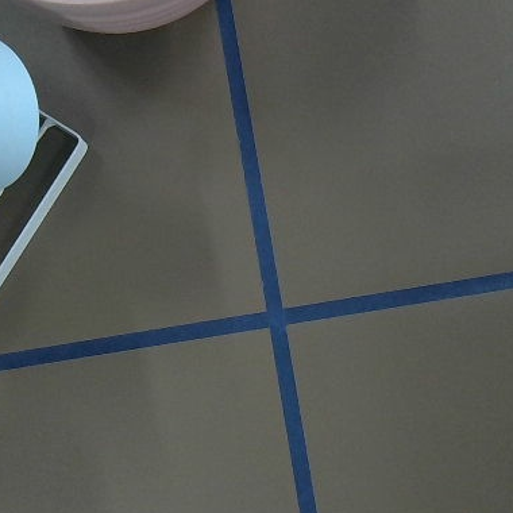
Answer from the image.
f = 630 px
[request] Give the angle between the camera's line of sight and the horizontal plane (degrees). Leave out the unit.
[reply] 82
